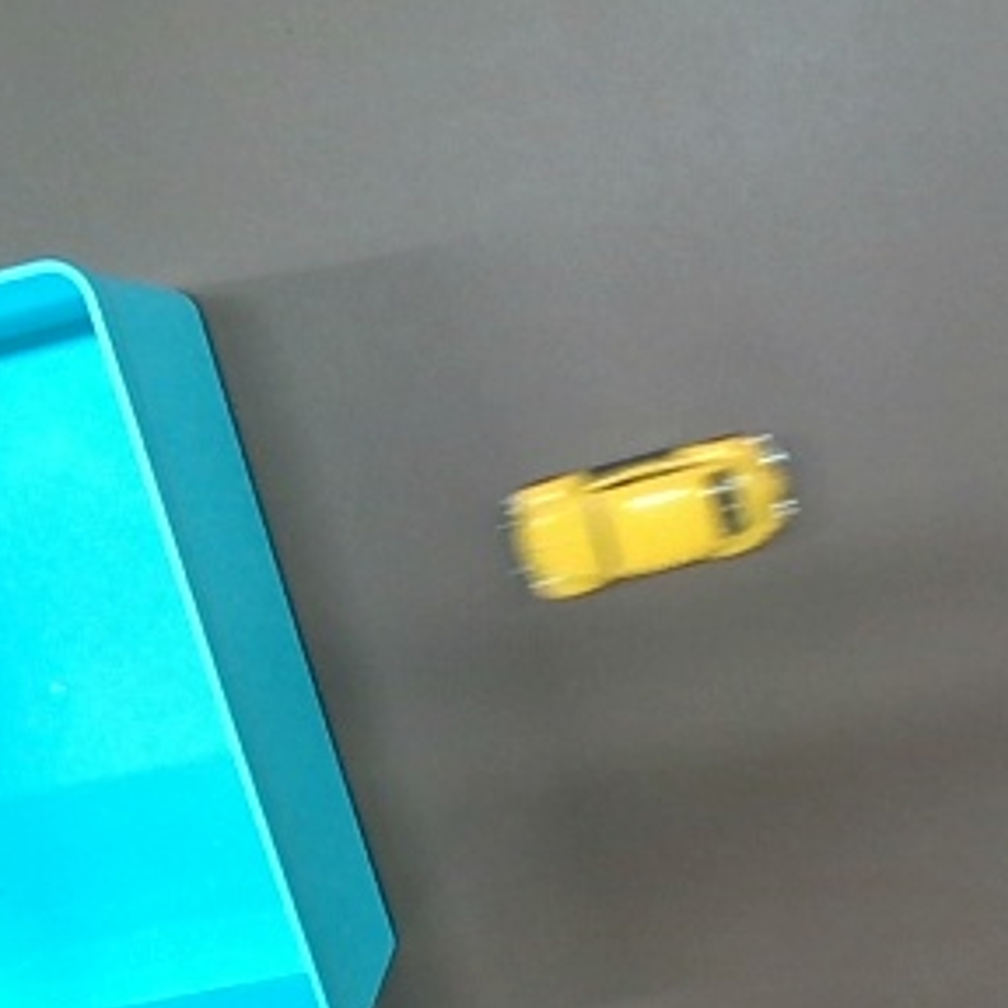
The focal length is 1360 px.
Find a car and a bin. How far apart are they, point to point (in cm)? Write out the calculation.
Car: pixel (649, 519), depth ≈ 52.5 cm
Bin: pixel (243, 638), depth ≈ 51.3 cm
Difference in the image plane ≈ 16.0 cm
Depth difference = 52.5 − 51.3 = 1.2 cm
Distance = √(difference in the image plane² + depth difference²) = √(16.0² + 1.2²) = 16.0 cm
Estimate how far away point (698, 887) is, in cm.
59.5
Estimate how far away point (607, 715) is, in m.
0.578
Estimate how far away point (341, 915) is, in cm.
54.9
